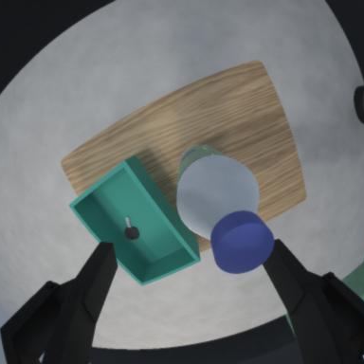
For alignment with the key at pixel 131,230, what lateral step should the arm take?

left 8.9 cm

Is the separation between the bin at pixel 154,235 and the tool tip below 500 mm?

yes

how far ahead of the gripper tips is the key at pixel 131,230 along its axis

17.1 cm

